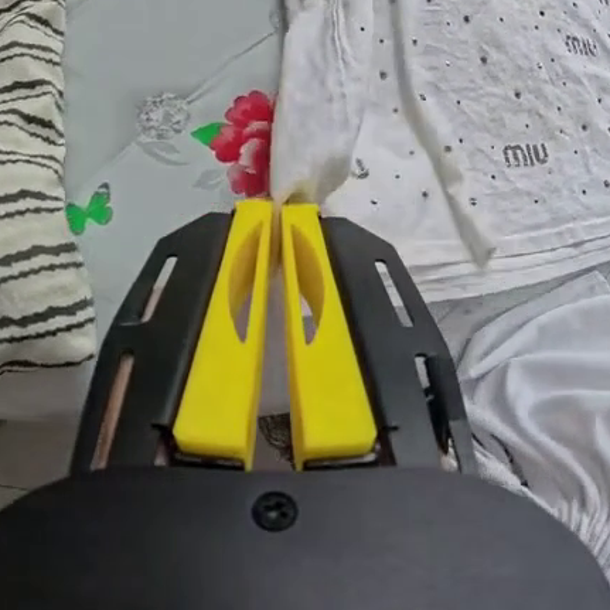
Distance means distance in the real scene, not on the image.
**How far is the spot at (433, 278) away from the spot at (340, 348)?**
0.204 m

**From the camera, how far is the spot at (340, 348)?**
0.083 m

**How much distance separates the camera from the spot at (54, 283)?**
0.175 m

**Which is closest to the camera between the spot at (527, 232) and the spot at (337, 409)?**
The spot at (337, 409)

**Tell me how far it is between the spot at (290, 36) and the spot at (527, 232).**
0.241 m

